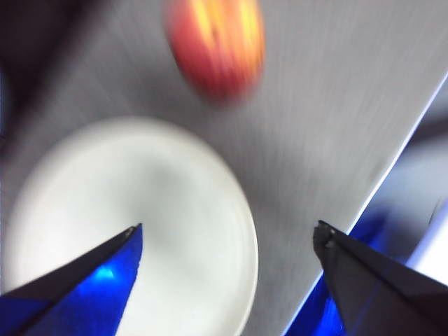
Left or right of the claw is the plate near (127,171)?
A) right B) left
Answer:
B
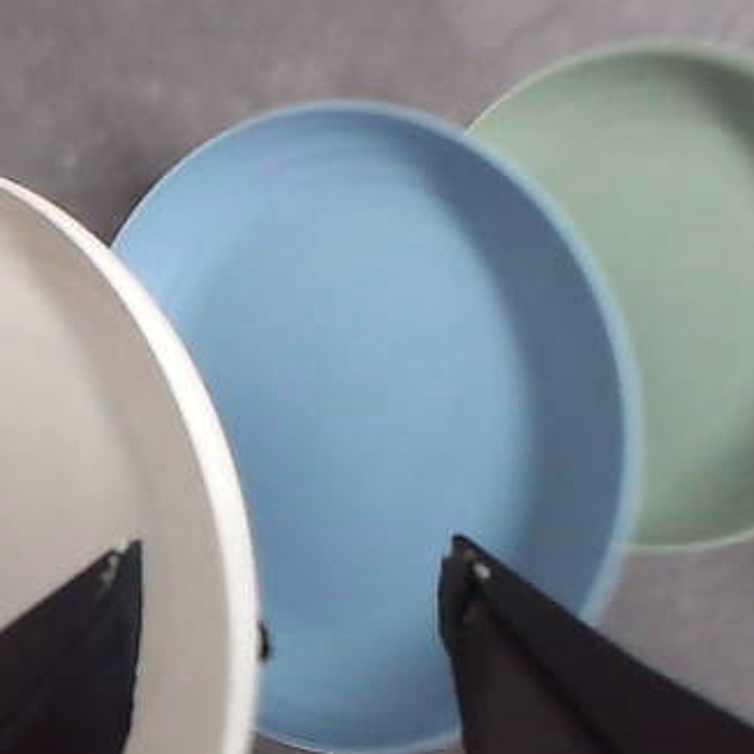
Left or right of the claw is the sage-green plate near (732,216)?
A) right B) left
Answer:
A
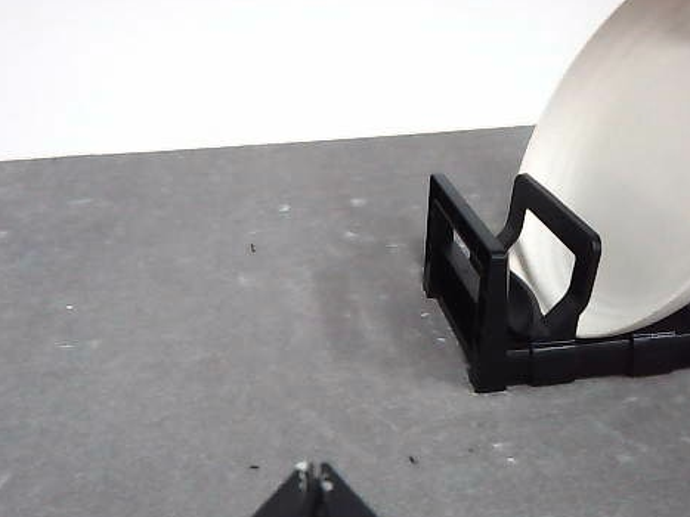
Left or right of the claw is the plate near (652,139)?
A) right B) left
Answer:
A
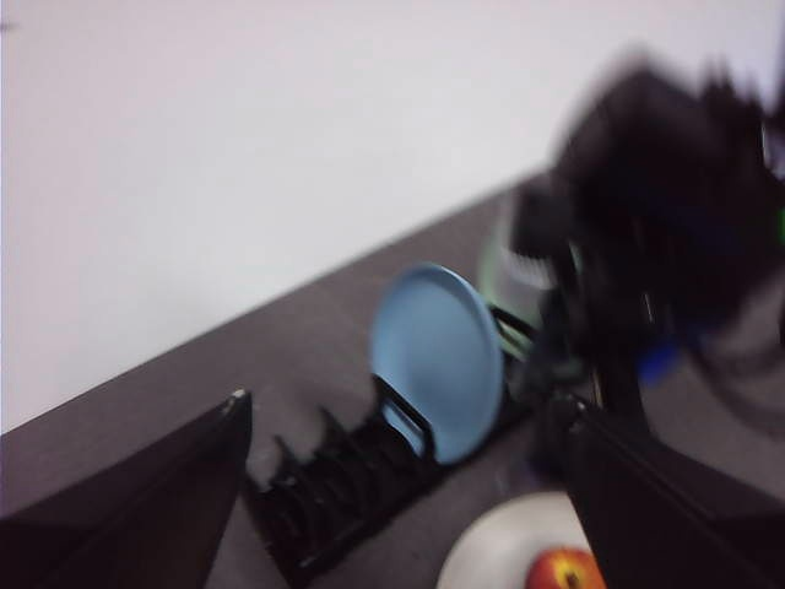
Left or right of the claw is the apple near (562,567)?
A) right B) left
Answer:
A
